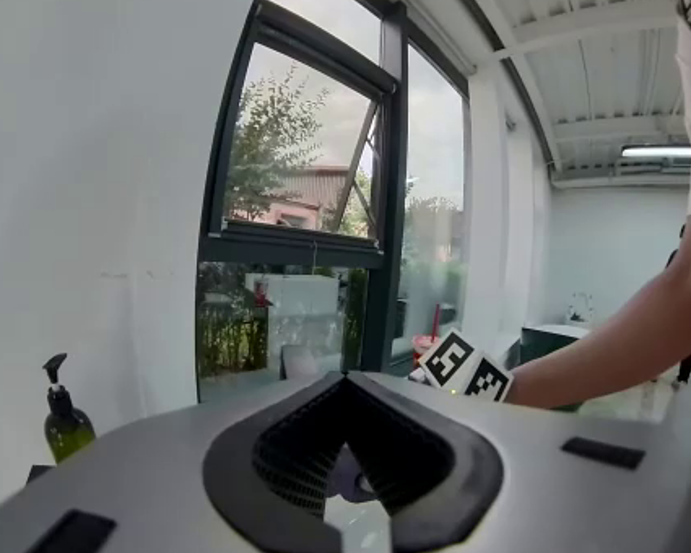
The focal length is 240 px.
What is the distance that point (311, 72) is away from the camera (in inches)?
31.49

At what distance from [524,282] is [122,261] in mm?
2728

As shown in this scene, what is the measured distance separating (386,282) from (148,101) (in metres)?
0.973

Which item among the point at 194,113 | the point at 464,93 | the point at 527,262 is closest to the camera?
the point at 194,113

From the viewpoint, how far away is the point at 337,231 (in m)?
0.993

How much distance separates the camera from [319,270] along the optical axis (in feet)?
3.531

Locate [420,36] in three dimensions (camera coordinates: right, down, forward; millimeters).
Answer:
(491, -1541, 1131)

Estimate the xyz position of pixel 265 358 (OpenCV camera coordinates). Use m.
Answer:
(-0.342, 0.358, 1.014)

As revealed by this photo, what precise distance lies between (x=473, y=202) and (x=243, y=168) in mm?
1434

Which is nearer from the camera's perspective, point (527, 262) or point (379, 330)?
point (379, 330)

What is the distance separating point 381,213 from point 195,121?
819 mm

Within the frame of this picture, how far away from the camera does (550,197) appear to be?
3.015 meters

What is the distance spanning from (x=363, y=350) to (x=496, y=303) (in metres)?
0.946

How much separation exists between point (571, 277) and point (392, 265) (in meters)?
3.603

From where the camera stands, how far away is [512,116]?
1.866m

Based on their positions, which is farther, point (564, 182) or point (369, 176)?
point (564, 182)

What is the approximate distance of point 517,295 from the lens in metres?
2.116

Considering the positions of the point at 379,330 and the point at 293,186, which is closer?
the point at 293,186

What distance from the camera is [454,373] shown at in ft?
0.755

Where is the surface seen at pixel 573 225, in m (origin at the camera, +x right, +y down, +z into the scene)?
(3.392, -0.700, 2.826)

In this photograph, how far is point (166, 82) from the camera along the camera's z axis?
0.922 ft

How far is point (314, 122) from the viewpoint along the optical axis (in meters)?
0.861

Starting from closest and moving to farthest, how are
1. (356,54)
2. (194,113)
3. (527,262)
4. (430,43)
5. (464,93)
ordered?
1. (194,113)
2. (356,54)
3. (430,43)
4. (464,93)
5. (527,262)
